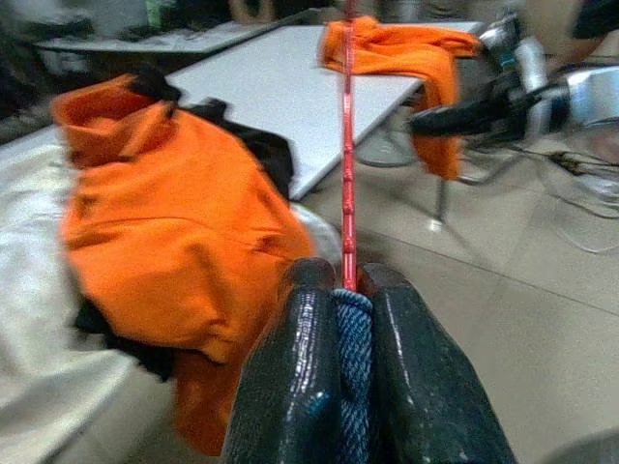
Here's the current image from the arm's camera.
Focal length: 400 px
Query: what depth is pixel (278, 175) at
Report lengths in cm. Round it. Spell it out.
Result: forty-nine centimetres
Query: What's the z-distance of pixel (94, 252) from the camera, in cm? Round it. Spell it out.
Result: thirty-five centimetres
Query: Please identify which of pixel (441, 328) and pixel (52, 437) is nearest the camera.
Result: pixel (441, 328)
